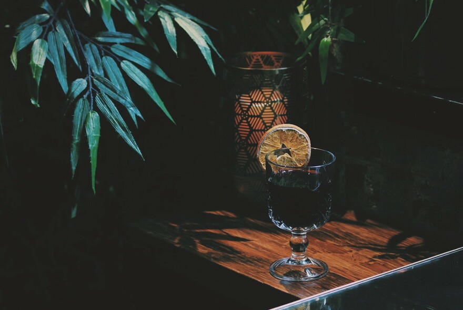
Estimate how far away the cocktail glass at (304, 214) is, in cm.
148.4
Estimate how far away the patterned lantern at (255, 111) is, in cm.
166.4
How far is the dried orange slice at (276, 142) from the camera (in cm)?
150.3
